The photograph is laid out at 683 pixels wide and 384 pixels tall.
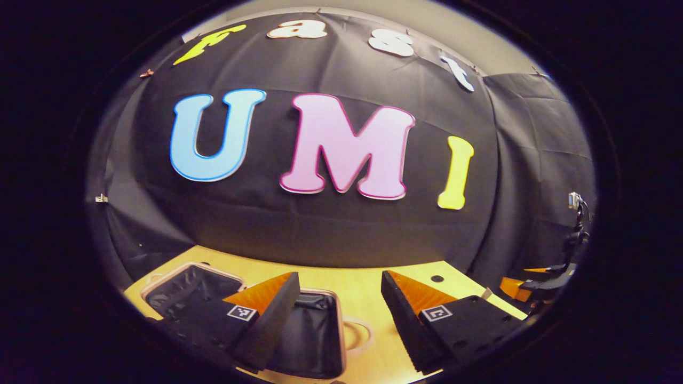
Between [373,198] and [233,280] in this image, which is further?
[373,198]

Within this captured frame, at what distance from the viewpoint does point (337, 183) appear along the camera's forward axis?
0.450 m

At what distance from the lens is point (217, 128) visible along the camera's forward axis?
1.149 ft

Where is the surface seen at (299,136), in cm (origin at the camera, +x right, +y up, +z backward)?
(-10.5, 17.1, -40.5)

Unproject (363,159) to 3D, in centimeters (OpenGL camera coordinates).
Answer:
(6.1, 10.7, -44.3)

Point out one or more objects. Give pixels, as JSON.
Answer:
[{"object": "stand", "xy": [579, 219]}, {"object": "pink-rimmed suitcase", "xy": [315, 341]}]

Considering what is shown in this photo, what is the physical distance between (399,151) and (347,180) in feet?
0.594

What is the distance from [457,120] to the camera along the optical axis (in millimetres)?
477

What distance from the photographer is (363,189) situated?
46.2 cm

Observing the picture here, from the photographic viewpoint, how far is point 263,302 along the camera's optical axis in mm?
79

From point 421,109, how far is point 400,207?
1.231ft

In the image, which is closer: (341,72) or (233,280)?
(233,280)

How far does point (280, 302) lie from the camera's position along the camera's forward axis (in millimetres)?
85

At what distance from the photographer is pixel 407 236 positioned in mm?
519

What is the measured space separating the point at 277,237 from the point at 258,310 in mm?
442

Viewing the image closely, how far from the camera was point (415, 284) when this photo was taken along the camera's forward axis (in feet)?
0.336

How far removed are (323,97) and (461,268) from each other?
0.987 metres
